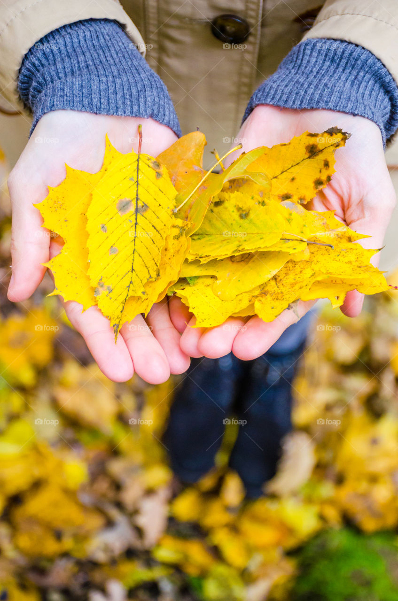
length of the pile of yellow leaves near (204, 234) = 19.5 centimeters
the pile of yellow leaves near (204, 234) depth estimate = 30.6 centimeters
